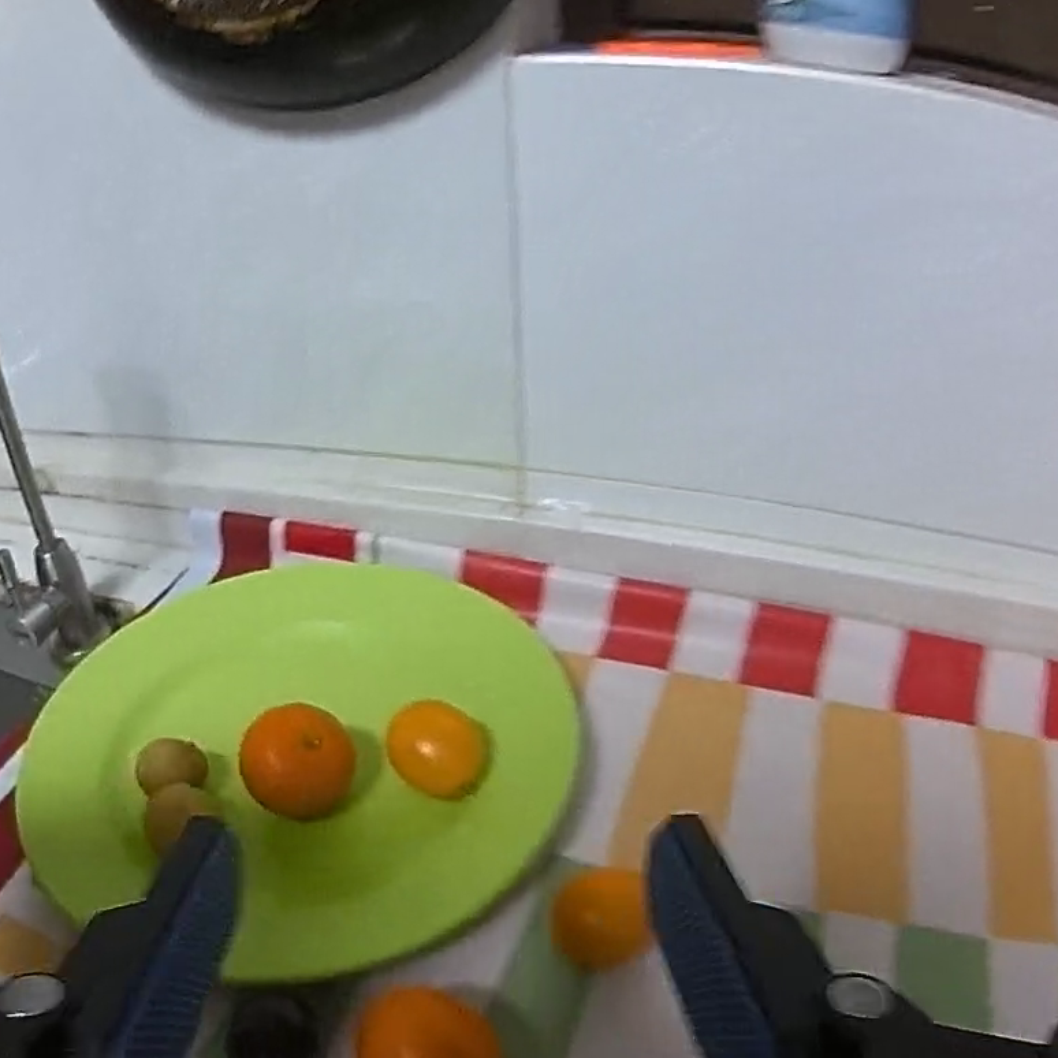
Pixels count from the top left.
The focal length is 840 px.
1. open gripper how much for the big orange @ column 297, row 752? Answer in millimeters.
41 mm.
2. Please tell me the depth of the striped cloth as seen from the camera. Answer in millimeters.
262 mm.
